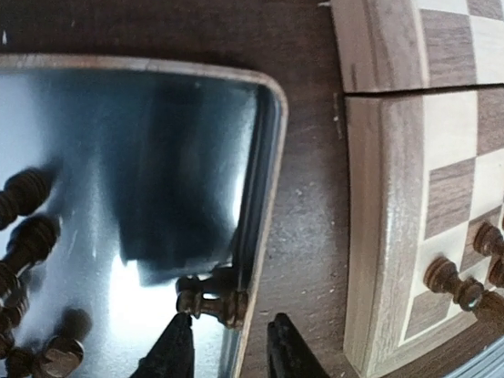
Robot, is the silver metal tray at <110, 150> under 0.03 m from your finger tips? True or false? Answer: False
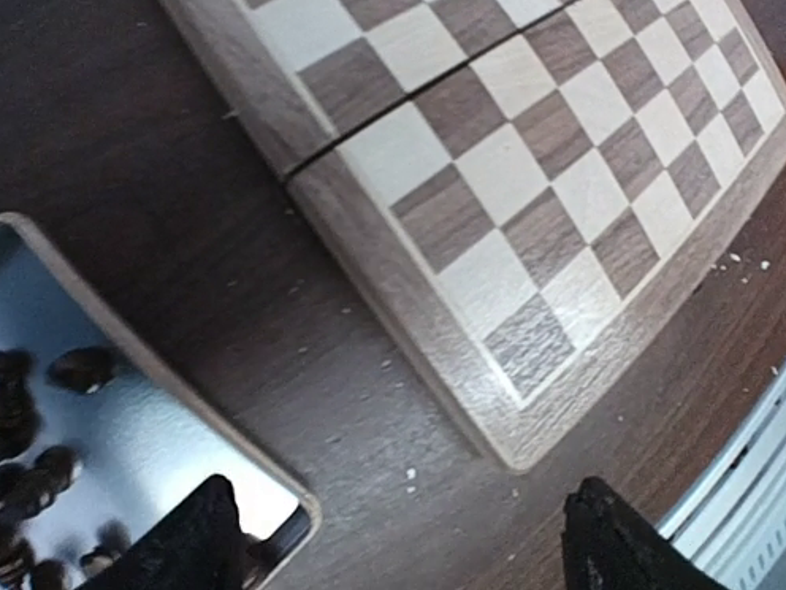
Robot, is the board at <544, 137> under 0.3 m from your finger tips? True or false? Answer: True
